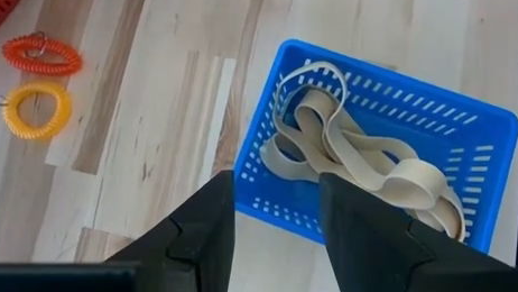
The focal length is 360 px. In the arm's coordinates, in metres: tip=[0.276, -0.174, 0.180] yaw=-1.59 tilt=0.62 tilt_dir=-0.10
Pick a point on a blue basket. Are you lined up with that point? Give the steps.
Blue basket: at (484, 131)
Spot straight below the gripper: (249, 210)
Gap right in the image ≈ 0.154 m
Gap up in the image ≈ 0.048 m
Image right, in the arm's axes = (cos(yaw), sin(yaw)) = (cos(-1.59), sin(-1.59)) = (-0.019, -1.000)
Image up, in the arm's axes = (-sin(yaw), cos(yaw)) = (1.000, -0.019)
Move = gap right · image right + gap up · image up = 0.154 · (-0.019, -1.000) + 0.048 · (1.000, -0.019) = (0.045, -0.155) m
Target = tip + move = (0.276, -0.174) + (0.045, -0.155) = (0.321, -0.329) m
Length of the move = √(0.045² + (-0.155)²) = 0.161 m
Lined up (within 0.02 m)? 0.161 ≥ 0.02, so no
